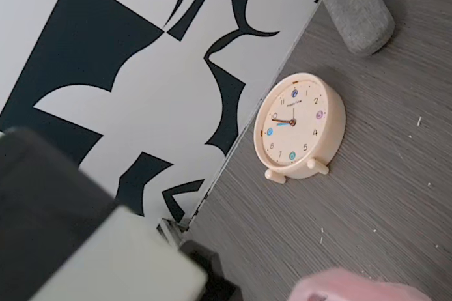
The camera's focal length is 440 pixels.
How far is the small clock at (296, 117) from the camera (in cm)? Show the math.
Real size ≈ 13.1 cm
Edges: (288, 76), (309, 175)
Apparent size = √((309 - 288)² + (175 - 76)²) = 101 px
Depth = focal length · real size / apparent size = 440 · 13.1 / 101 = 57.1 cm
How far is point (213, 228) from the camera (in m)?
0.65
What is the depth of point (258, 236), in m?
0.58
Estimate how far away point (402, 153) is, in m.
0.47
